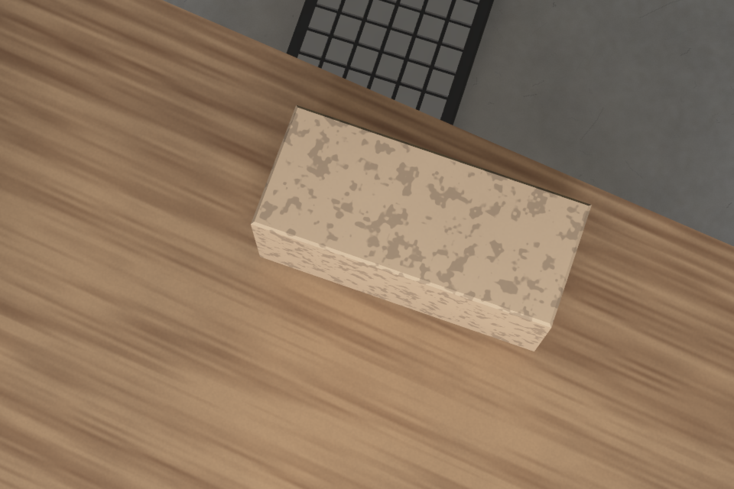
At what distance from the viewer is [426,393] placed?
0.432 meters

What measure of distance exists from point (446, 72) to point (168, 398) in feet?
2.221

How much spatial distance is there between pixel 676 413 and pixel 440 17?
69.0 cm

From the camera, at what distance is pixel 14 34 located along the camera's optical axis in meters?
0.456

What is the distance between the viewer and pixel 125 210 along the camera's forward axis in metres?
0.443

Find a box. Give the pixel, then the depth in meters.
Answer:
(418, 228), 0.400 meters

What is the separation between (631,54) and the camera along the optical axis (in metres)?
1.096

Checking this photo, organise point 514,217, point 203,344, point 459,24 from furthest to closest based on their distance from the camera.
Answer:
1. point 459,24
2. point 203,344
3. point 514,217

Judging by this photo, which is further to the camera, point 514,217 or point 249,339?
point 249,339

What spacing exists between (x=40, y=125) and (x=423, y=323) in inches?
5.07

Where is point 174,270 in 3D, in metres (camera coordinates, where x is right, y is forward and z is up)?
(-0.056, 0.439, -0.008)

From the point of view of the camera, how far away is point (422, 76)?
1073mm

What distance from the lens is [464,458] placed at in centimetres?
42.7

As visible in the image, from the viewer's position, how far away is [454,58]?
42.36 inches

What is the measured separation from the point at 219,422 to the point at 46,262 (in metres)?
0.070

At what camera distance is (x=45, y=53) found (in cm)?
45.4

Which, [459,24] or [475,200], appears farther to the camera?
[459,24]

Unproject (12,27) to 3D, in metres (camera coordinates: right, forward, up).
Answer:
(-0.108, 0.456, 0.066)
